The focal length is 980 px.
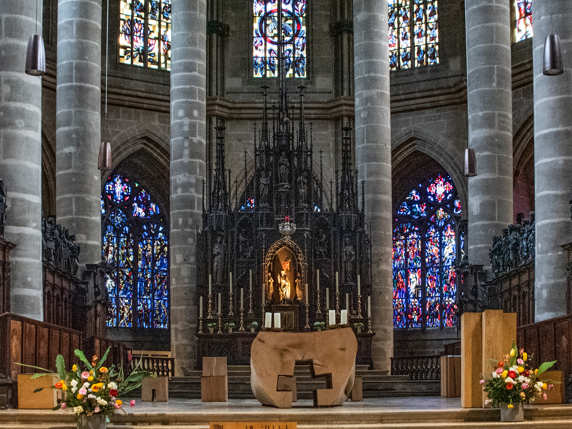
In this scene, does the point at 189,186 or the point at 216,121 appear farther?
the point at 216,121

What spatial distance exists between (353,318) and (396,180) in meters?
11.3

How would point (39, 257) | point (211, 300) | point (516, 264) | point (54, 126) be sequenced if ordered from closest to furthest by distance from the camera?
point (39, 257)
point (516, 264)
point (211, 300)
point (54, 126)

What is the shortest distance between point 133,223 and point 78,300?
11099 millimetres

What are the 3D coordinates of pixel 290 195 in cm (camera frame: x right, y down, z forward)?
(10, -46, 2341)

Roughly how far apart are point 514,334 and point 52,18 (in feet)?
74.9

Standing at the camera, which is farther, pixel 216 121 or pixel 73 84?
pixel 216 121

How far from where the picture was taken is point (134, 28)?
3279cm

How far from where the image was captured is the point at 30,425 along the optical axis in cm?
1006

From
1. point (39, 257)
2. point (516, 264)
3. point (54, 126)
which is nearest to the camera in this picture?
point (39, 257)

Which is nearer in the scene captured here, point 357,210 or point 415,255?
point 357,210

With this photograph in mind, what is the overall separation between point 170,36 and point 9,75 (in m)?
17.9

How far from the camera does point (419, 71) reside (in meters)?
32.9

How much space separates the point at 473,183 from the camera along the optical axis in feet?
72.9

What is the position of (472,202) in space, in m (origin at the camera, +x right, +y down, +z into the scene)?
(4.24, -0.28, 22.29)

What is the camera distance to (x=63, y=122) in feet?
70.7

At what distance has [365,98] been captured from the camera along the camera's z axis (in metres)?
25.4

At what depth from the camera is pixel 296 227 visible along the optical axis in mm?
22969

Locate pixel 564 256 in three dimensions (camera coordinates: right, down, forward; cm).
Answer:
(443, 66, 1559)

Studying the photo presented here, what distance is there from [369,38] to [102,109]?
34.2ft

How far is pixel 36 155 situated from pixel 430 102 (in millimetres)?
18690

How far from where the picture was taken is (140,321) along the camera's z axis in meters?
31.4

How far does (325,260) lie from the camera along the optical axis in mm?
23241
